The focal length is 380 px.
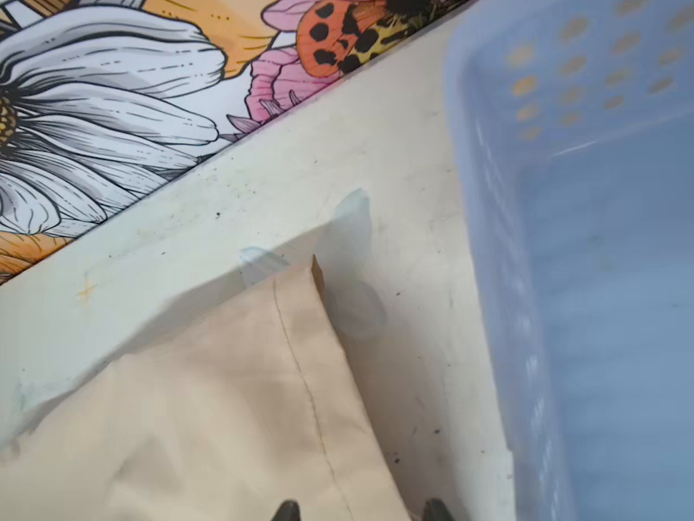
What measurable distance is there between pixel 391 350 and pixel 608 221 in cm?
11.5

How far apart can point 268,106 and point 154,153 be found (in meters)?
0.101

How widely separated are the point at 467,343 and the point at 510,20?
0.405 ft

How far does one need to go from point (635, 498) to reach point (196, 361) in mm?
222

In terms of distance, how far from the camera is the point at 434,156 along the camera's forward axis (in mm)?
209

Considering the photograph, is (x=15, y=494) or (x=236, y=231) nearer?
(x=236, y=231)

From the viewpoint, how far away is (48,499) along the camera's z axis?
11.67 inches

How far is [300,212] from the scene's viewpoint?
0.249 metres

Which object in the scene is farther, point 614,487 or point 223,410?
point 223,410

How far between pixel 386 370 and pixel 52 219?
357 millimetres

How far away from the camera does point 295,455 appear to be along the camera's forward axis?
0.189 meters

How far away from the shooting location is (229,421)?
20.5 centimetres

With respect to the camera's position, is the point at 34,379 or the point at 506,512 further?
the point at 34,379

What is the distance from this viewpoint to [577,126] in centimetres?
15.8

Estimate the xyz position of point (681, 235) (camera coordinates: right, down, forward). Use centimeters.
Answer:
(13.2, -0.9, 14.6)

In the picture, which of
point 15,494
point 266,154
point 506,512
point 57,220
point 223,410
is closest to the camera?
point 506,512

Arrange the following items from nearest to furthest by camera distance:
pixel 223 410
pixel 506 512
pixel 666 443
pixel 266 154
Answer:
pixel 666 443, pixel 506 512, pixel 223 410, pixel 266 154

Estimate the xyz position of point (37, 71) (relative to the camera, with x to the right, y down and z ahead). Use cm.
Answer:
(-17.2, -9.7, 23.1)

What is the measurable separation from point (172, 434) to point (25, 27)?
0.709ft

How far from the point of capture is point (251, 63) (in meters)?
0.252

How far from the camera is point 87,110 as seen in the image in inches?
10.34

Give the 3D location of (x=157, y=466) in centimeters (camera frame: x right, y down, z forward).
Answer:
(-12.4, 12.7, 24.1)

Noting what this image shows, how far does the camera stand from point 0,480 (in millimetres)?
319
